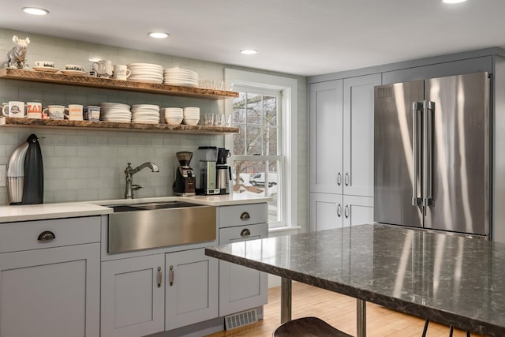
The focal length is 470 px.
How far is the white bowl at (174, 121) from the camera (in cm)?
378.5
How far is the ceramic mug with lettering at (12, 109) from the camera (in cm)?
307.0
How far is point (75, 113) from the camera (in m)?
3.281
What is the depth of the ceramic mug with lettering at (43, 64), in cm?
315.9
